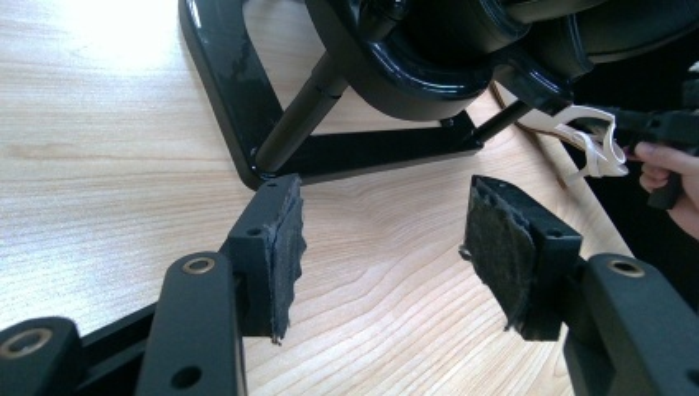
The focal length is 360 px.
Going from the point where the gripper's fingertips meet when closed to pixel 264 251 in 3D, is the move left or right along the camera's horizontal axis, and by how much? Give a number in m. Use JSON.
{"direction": "left", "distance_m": 0.027}

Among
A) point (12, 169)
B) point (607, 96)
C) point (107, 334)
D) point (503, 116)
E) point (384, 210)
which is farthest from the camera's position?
point (607, 96)

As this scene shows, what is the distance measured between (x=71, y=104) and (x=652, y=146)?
52.5cm

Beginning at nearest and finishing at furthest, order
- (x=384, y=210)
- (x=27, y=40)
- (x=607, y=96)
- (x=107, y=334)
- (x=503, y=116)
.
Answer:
(x=107, y=334), (x=27, y=40), (x=384, y=210), (x=503, y=116), (x=607, y=96)

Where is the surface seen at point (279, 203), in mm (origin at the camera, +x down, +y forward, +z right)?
(1, 86, -17)

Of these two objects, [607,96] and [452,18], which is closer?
[452,18]

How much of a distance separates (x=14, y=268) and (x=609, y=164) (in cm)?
53.6

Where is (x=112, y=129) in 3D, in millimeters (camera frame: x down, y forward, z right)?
(-33, 169, -113)

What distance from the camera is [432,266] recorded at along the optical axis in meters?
0.255

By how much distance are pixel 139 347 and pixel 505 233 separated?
0.256 ft

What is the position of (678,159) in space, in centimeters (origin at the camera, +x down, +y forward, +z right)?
(-4.2, 38.7, 35.8)

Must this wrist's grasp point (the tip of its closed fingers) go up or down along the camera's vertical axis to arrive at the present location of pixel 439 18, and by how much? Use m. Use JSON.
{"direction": "up", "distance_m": 0.074}

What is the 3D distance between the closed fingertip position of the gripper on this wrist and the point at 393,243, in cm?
13.5

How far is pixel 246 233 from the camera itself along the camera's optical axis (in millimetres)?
73

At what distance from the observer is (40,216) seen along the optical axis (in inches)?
5.38

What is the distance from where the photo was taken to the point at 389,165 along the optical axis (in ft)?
0.884

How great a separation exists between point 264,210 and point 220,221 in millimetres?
106

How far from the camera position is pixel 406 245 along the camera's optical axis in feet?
0.816

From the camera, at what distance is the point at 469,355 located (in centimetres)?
23.5

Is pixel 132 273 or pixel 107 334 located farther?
pixel 132 273

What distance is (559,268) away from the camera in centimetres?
7.1

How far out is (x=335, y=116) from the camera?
0.269 meters

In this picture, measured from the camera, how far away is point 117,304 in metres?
0.138

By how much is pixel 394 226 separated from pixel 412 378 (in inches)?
3.78

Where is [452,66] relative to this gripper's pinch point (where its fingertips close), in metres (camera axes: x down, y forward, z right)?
(-0.061, 0.048, 0.036)

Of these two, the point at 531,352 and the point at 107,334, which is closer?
the point at 107,334

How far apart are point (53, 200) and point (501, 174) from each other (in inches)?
14.93
